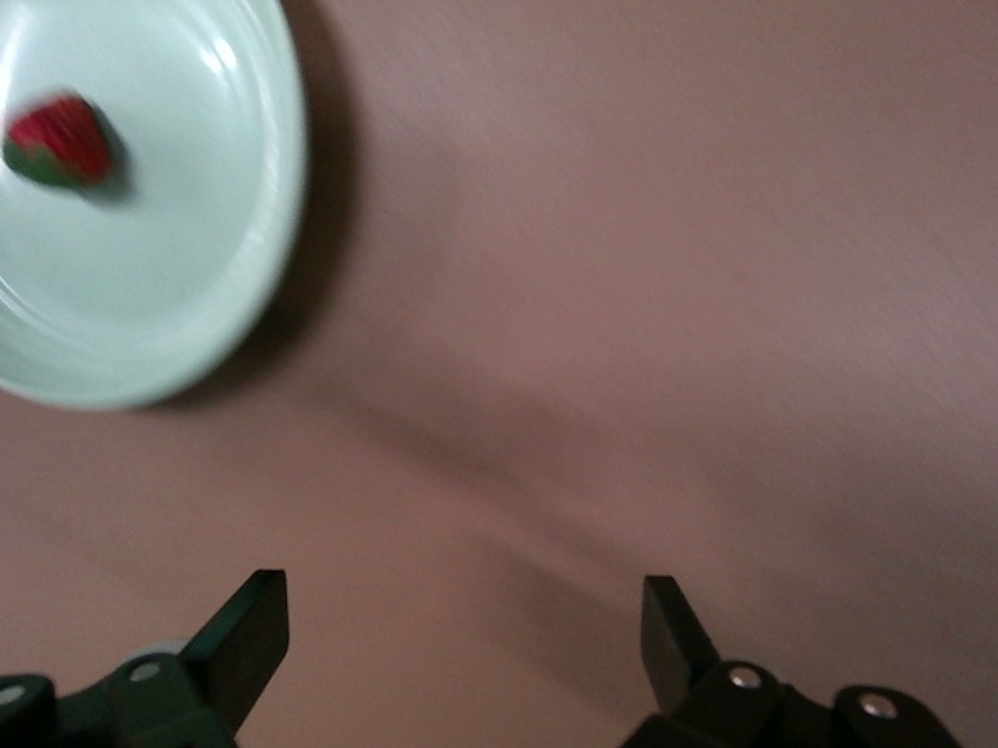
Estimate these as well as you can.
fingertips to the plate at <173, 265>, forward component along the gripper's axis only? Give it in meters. 0.076 m or so.
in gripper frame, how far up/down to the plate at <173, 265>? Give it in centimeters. It's 10.0 cm up in the gripper's frame.
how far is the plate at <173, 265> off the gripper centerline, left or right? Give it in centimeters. I'd say 11.7 cm to the left.
